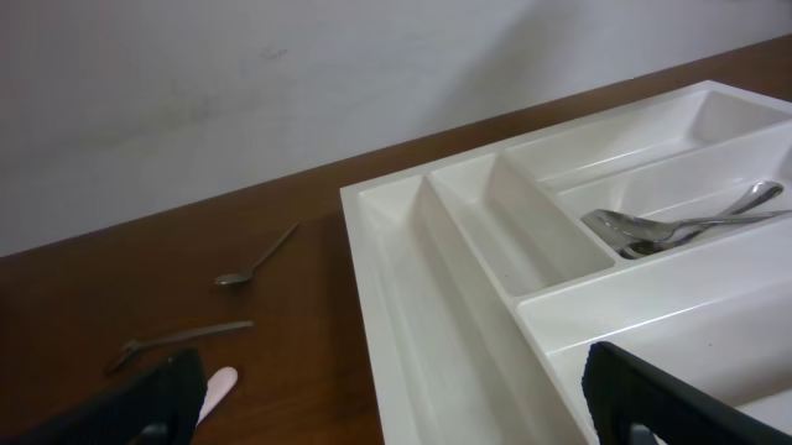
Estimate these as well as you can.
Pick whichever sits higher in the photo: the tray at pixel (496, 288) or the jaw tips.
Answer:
The tray at pixel (496, 288)
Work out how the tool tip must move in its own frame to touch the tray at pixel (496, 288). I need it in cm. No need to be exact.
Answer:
Right by 7 centimeters, down by 8 centimeters and forward by 15 centimeters
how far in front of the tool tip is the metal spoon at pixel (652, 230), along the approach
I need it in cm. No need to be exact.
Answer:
22 centimeters
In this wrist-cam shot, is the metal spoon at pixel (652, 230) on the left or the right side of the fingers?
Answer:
Right
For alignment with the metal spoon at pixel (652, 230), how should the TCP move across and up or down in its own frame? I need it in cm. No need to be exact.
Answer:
Right by 21 centimeters and down by 8 centimeters
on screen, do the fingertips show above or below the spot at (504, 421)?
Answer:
Above
